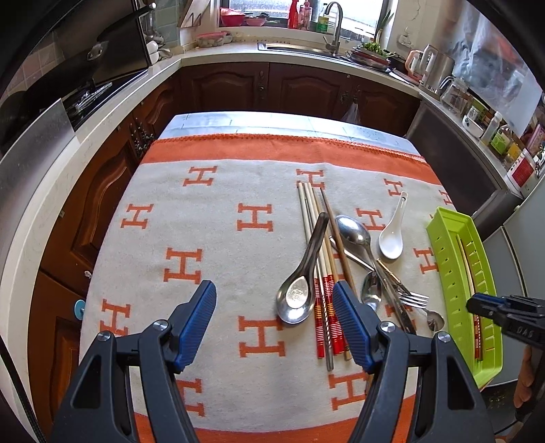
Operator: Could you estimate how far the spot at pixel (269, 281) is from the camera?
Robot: 22.7 cm, roughly.
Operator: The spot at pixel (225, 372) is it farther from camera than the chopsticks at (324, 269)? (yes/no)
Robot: No
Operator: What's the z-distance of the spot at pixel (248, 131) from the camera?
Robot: 39.1 cm.
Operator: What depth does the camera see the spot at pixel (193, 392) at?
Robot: I'd estimate 15.2 cm.
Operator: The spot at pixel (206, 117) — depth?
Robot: Roughly 42.6 cm.
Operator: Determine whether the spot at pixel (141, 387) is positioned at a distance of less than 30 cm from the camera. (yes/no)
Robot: Yes
